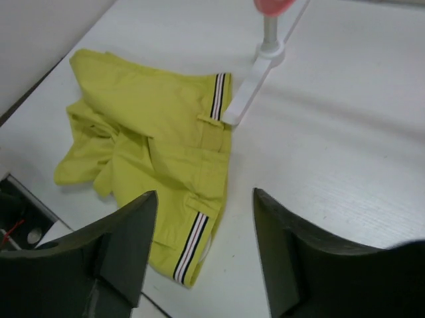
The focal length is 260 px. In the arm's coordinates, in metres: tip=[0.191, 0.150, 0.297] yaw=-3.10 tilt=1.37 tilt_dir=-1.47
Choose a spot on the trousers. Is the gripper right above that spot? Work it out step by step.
Trousers: at (206, 202)
Spot straight below the gripper: (259, 258)
Gap right in the image ≈ -0.066 m
Gap up in the image ≈ 0.076 m
Image right, in the arm's axes = (cos(yaw), sin(yaw)) = (cos(-3.10), sin(-3.10)) = (-0.999, -0.042)
Image up, in the arm's axes = (-sin(yaw), cos(yaw)) = (0.042, -0.999)
Move = gap right × image right + gap up × image up = -0.066 × (-0.999, -0.042) + 0.076 × (0.042, -0.999) = (0.069, -0.073) m
Target = tip + move = (0.191, 0.150) + (0.069, -0.073) = (0.260, 0.077) m
Distance to move = √(0.069² + (-0.073)²) = 0.100 m
Lined up (within 0.02 m)? 0.100 ≥ 0.02, so no
